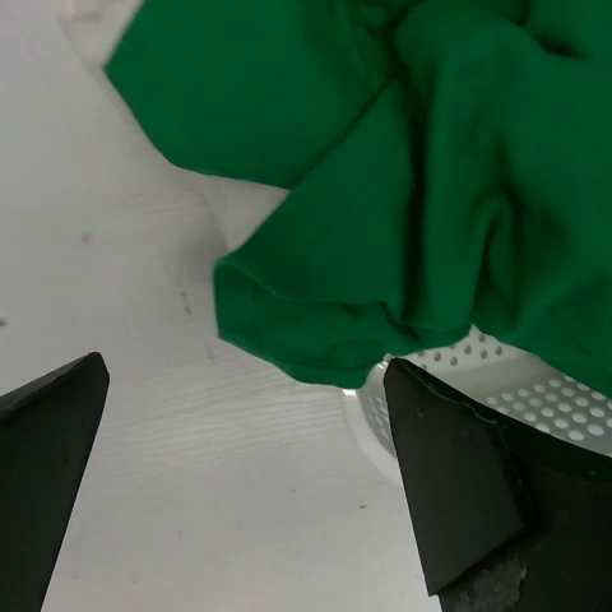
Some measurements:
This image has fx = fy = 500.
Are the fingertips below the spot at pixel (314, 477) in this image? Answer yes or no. no
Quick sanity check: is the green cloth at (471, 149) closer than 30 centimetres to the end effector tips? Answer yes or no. yes
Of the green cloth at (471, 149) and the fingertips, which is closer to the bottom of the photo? the fingertips
